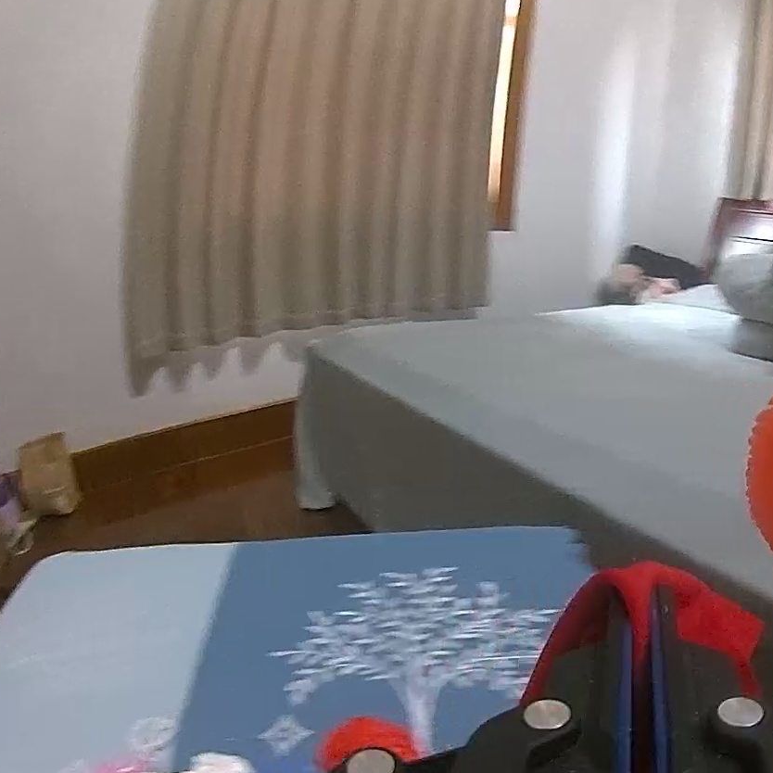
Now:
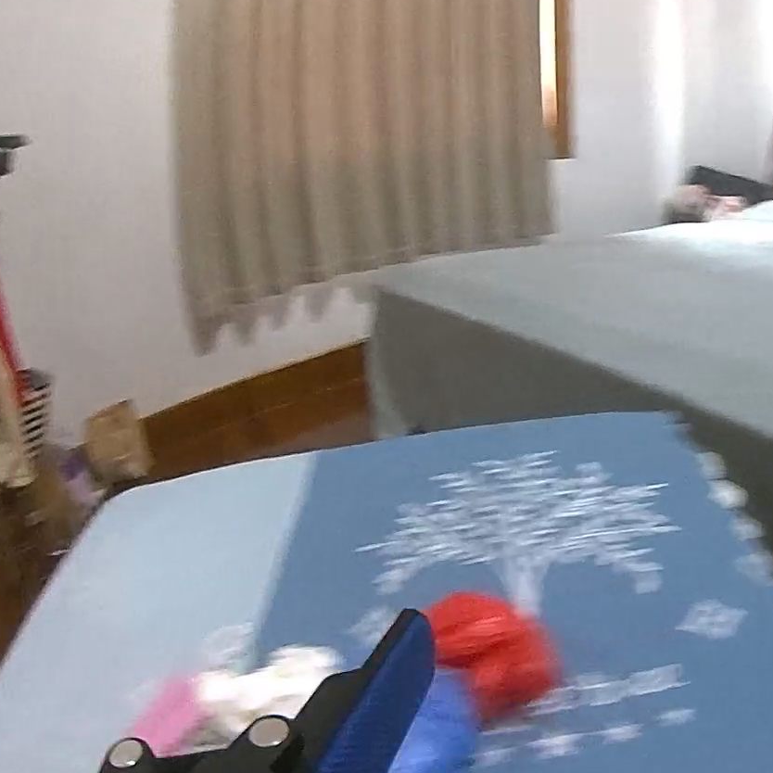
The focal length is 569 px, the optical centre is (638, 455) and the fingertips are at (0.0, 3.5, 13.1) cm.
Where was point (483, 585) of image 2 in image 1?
[382, 705]
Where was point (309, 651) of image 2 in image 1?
[226, 759]
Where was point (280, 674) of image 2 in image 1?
out of view
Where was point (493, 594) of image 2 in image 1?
[391, 717]
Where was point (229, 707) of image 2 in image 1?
out of view
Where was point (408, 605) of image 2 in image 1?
[315, 717]
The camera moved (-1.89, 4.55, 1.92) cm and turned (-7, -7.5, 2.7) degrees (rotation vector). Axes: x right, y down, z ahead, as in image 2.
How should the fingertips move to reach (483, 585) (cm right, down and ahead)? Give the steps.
In image 1: (382, 705)
Lens distortion: too large to triangulate
Depth: about 32.5 cm
Right of the camera: about -9.2 cm
Down from the camera: about 7.7 cm
Offset = (right, down, depth) - fingertips = (-9.2, 7.7, 32.5) - (0.0, 3.5, 13.1) = (-9.2, 4.2, 19.4) cm
Between the fingers? no
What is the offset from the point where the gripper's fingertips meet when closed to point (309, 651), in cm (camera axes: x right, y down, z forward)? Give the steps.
In image 1: (226, 759)
Lens distortion: too large to triangulate
Depth: about 23.4 cm
Right of the camera: about -16.2 cm
Down from the camera: about 9.6 cm
Offset = (right, down, depth) - fingertips = (-16.2, 9.6, 23.4) - (0.0, 3.5, 13.1) = (-16.2, 6.1, 10.3) cm
Between the fingers? no
